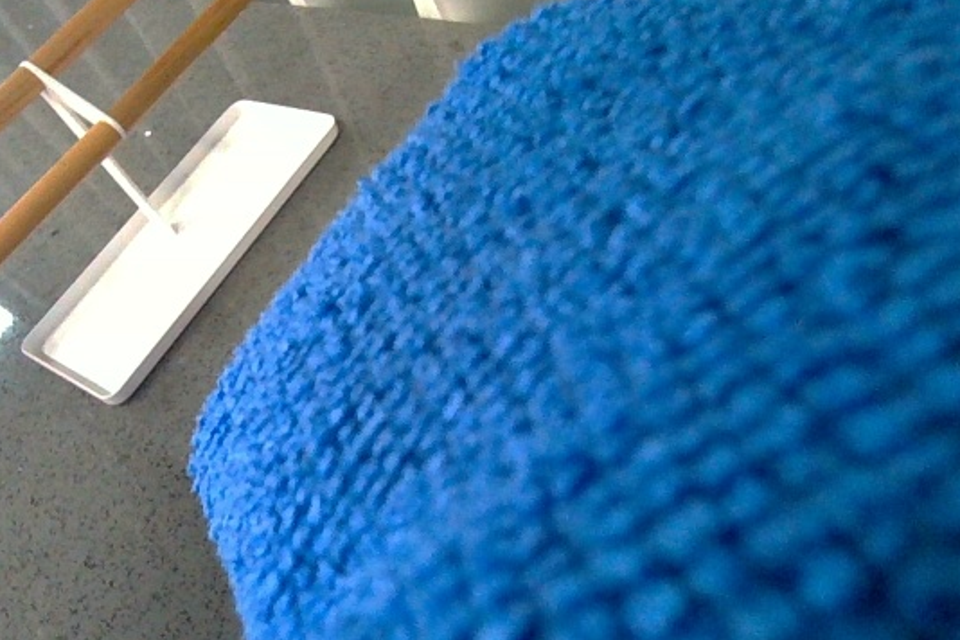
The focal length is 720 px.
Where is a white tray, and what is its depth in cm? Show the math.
Location: (103, 337)
Endpoints: (67, 379), (300, 110)
Apparent size = sqrt((300 - 67)^2 + (379 - 110)^2) = 356 px
Physical size ≈ 25.1 cm
Distance from the camera = focal length * physical size / apparent size = 720 * 25.1 / 356 = 50.8 cm
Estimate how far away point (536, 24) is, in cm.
10.1
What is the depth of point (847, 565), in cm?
4.2
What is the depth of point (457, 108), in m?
0.097
